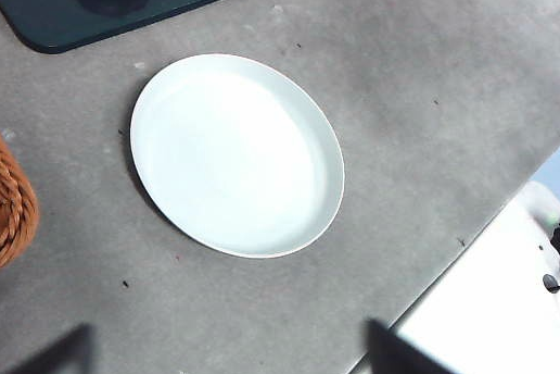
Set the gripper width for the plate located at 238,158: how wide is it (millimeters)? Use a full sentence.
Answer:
The plate located at 238,158 is roughly 189 millimeters across.
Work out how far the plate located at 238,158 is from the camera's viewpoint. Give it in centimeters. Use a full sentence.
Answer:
The plate located at 238,158 lies at roughly 41.7 centimeters from the camera.
